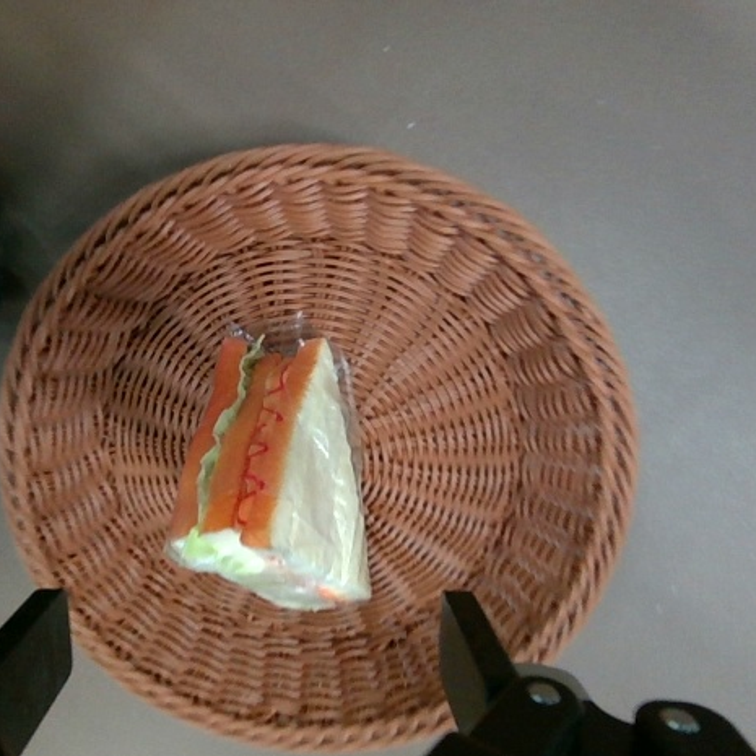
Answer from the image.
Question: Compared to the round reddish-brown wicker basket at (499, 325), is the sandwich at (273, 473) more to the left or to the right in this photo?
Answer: Left.

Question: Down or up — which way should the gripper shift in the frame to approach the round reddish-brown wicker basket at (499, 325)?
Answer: Up.

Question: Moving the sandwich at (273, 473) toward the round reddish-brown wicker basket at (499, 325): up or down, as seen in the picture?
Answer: Up.

